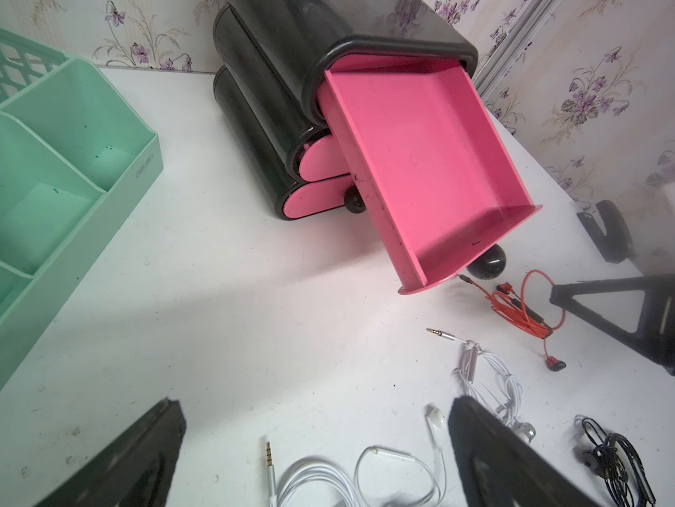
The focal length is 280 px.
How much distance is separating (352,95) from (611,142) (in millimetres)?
663

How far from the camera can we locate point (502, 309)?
36.2 cm

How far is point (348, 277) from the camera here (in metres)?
0.318

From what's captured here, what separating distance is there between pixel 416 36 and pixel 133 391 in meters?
0.333

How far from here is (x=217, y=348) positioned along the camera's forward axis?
0.768ft

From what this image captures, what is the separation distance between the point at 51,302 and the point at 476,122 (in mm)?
393

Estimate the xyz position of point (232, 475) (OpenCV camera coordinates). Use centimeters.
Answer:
(-7.5, 14.7, 19.8)

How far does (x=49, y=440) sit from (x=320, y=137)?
0.275 meters

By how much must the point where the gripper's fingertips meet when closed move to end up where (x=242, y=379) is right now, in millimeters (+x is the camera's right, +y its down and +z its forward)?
(-72, 48, 135)

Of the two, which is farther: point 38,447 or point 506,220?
point 506,220

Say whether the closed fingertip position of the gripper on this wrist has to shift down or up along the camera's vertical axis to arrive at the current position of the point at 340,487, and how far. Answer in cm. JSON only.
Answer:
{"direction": "down", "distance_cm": 11.2}

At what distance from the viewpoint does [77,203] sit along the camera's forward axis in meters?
0.224

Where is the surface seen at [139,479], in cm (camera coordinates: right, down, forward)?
(-5.3, 5.6, 7.3)

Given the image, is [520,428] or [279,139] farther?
[520,428]

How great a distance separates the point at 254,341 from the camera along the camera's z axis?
0.815 feet

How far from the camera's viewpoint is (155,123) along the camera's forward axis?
33.1 cm

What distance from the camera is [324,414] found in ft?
0.788

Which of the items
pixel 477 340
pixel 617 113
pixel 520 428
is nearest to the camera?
pixel 520 428

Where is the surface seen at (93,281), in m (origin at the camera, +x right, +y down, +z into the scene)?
(-0.204, 0.022, 0.224)

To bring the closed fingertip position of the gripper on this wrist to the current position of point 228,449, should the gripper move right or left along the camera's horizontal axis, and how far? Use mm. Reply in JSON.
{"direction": "left", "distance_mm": 74}

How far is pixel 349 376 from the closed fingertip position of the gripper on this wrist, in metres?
0.179

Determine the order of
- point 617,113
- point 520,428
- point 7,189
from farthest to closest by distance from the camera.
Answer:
point 617,113, point 520,428, point 7,189

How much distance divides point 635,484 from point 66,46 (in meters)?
0.802

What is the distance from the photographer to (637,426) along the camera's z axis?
35.9 centimetres

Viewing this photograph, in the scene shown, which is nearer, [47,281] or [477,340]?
[47,281]

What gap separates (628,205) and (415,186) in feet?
2.069

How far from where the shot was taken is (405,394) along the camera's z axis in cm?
27.5
